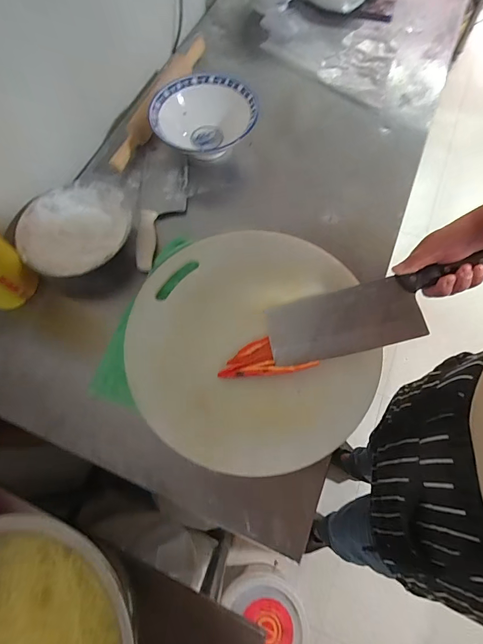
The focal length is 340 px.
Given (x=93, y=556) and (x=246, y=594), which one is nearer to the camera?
(x=93, y=556)

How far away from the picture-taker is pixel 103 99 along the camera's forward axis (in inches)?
35.74

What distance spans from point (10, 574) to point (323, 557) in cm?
99.1

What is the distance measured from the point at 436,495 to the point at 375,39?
97.7 centimetres

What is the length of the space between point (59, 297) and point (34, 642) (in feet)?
1.455

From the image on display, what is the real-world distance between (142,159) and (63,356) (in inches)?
15.43

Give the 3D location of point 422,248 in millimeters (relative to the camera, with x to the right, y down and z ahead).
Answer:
(241, -99, 453)

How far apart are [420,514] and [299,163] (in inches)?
24.31

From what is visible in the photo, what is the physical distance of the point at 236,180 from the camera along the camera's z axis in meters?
0.650

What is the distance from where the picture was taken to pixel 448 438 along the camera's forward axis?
1.141 feet

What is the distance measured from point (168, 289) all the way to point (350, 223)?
34.2 centimetres

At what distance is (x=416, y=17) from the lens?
33.12 inches

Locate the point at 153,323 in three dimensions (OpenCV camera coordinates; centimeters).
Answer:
(-13.5, 0.3, 52.1)

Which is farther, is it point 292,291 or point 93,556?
point 292,291

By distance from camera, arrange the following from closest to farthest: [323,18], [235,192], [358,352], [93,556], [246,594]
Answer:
[93,556] < [358,352] < [235,192] < [323,18] < [246,594]

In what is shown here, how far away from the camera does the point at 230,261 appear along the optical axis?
22.20 inches

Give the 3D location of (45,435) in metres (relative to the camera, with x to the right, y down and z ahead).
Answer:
(-0.273, 0.158, 0.472)

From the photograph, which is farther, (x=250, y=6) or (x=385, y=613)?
(x=385, y=613)

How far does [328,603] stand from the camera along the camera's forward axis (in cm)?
105.3

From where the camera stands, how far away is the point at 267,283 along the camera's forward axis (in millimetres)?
551

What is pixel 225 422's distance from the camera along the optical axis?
0.450 meters

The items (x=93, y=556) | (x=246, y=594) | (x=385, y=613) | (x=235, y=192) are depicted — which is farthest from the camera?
(x=385, y=613)

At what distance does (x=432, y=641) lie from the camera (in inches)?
39.01
